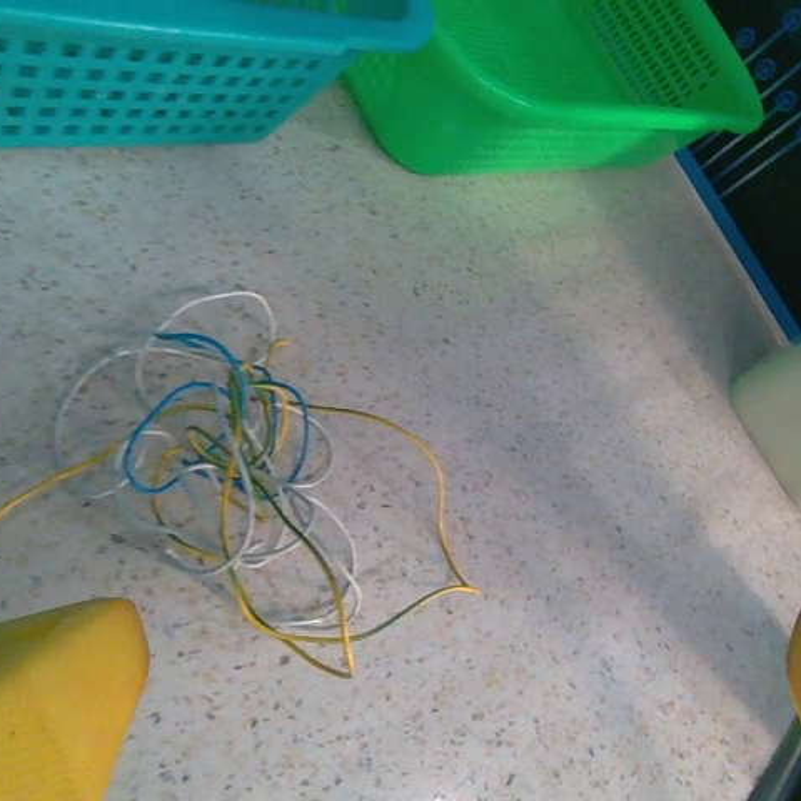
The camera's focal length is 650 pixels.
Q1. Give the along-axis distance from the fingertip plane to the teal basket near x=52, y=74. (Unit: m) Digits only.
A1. 0.174

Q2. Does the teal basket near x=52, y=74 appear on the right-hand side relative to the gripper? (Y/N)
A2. N.

